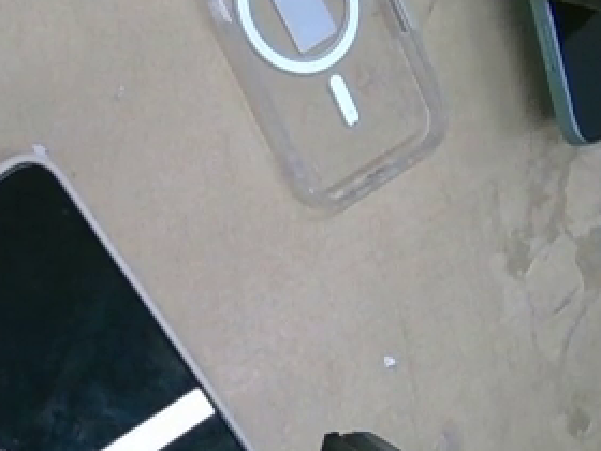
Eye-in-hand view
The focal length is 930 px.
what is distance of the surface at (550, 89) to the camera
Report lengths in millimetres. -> 413 mm
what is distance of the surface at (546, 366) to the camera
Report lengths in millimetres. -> 430 mm
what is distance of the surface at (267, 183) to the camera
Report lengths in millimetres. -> 358 mm
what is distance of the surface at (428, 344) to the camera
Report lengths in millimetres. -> 395 mm
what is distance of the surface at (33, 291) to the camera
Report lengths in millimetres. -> 293 mm
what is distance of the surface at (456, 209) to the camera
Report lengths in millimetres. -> 407 mm
